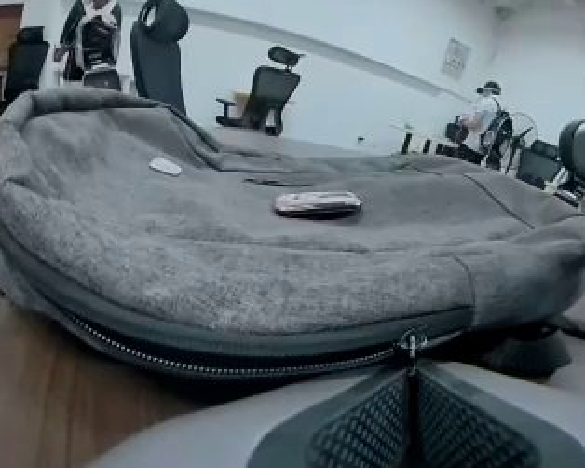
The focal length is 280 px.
[request] Which one is more distant from the lens: pixel (241, 28) or pixel (362, 284)?
[reply] Pixel (241, 28)
[request] How far from the camera would you say pixel (388, 51) is? Answer in cm.
[reply] 295 cm
[request] For this image, determine the depth of pixel (524, 99). Answer in cm.
[reply] 259 cm
[request] What's the distance to pixel (481, 36) from the camera position? Answer in cm.
[reply] 292 cm
[request] What's the depth of pixel (565, 17) in this frame? Answer in cm.
[reply] 183 cm
[request] Along the viewing direction, how far away is pixel (420, 97)? Answer in cm.
[reply] 335 cm
[request] what's the real distance pixel (524, 99) to pixel (388, 51)
Answer in cm.
[reply] 195 cm
